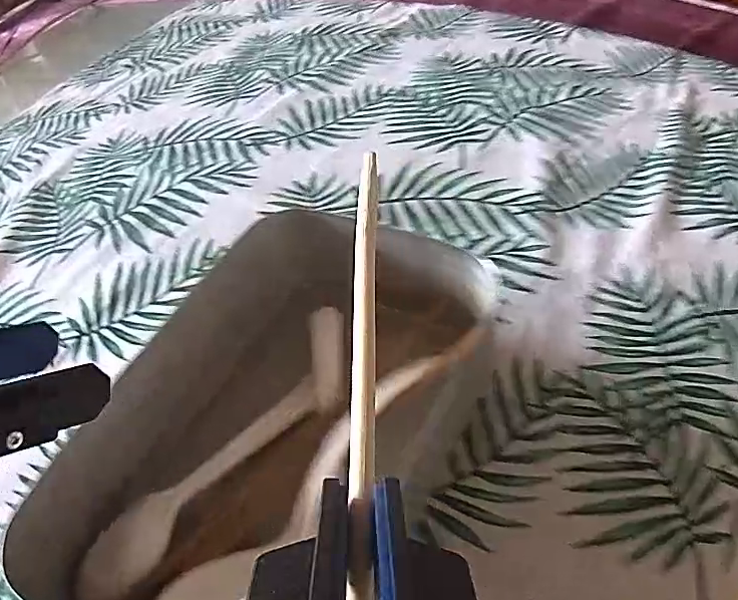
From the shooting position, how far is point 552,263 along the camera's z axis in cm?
32.1

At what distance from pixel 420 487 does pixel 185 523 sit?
0.095 meters

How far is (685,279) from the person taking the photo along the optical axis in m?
0.304

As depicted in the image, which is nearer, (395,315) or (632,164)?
(395,315)

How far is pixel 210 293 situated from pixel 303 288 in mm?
55

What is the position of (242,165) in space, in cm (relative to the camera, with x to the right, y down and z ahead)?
(-8.8, -9.5, 42.1)

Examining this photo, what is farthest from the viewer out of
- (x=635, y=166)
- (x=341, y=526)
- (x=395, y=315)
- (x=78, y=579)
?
(x=635, y=166)

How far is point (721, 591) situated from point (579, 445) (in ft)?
0.288

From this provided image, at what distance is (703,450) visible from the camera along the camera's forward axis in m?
0.235

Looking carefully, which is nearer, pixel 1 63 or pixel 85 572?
pixel 85 572

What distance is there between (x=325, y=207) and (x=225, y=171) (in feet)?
0.304

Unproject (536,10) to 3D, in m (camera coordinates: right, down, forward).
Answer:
(0.259, -0.452, 0.861)

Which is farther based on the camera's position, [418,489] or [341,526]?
[418,489]

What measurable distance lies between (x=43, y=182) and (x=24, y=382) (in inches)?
14.35

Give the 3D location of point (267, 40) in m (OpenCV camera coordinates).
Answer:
(-0.102, -0.265, 0.586)

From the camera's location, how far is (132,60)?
0.613m

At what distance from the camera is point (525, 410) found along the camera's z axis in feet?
0.855

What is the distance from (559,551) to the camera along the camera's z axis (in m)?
0.215

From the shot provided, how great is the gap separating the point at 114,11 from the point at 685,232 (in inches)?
32.10

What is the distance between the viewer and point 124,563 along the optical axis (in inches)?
8.51

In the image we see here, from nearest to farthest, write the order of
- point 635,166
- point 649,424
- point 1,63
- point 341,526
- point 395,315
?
1. point 341,526
2. point 649,424
3. point 395,315
4. point 635,166
5. point 1,63

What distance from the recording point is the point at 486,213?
0.356 m

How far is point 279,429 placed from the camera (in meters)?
0.257
